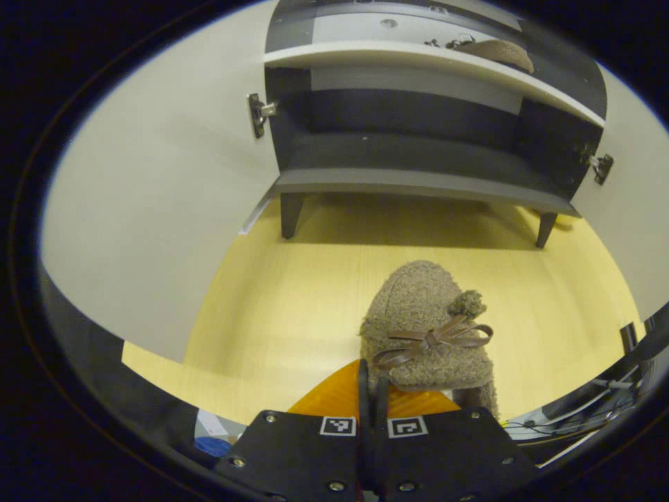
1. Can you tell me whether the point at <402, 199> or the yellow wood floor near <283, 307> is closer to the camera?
yellow wood floor near <283, 307>
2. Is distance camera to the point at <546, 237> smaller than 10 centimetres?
no
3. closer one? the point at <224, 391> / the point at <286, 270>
point at <224, 391>
